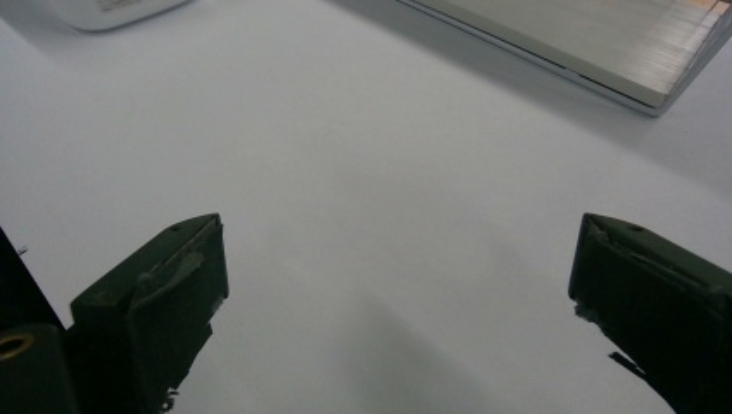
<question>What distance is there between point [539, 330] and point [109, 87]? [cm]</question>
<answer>26.7 centimetres.</answer>
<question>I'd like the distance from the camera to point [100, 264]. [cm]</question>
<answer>15.6 centimetres.</answer>
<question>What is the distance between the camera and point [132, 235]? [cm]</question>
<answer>16.5 centimetres.</answer>
